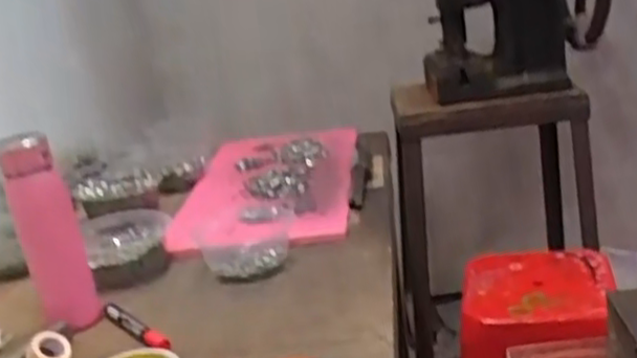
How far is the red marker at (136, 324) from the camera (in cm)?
87.3
